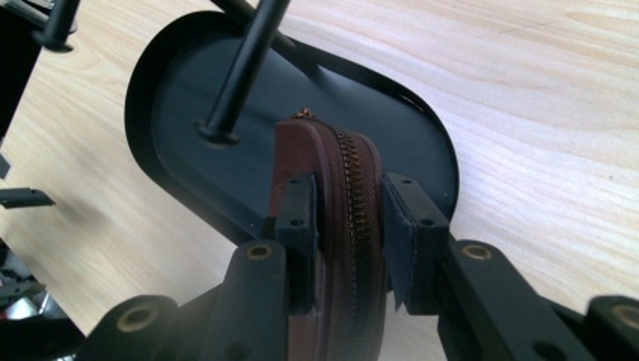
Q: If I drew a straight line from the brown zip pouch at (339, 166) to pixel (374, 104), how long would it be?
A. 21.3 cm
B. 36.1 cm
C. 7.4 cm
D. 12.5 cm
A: D
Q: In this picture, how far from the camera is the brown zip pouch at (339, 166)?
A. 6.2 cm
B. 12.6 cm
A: B
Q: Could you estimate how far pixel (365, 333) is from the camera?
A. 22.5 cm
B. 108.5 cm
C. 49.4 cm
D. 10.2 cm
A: D
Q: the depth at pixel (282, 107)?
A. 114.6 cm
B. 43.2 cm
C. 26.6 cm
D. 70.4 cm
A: C
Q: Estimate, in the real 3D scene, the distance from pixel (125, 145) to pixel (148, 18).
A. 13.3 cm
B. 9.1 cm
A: A
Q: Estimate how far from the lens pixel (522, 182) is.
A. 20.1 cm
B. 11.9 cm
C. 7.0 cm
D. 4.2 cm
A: A
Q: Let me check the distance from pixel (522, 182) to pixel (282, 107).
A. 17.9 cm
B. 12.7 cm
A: A
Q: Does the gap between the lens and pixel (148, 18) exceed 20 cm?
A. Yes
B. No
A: A
